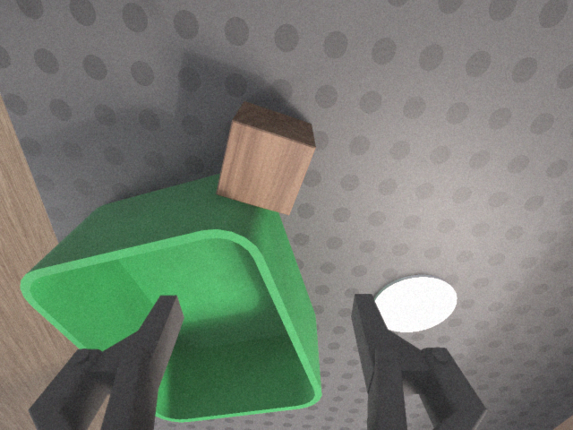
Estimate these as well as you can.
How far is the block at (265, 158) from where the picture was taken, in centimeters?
19.1 cm
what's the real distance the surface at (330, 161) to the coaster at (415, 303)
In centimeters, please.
20.2 cm
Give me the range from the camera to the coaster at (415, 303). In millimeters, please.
335 mm
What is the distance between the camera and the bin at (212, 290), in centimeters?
33.2 cm
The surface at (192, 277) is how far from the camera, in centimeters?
32.1 cm
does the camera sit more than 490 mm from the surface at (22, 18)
No
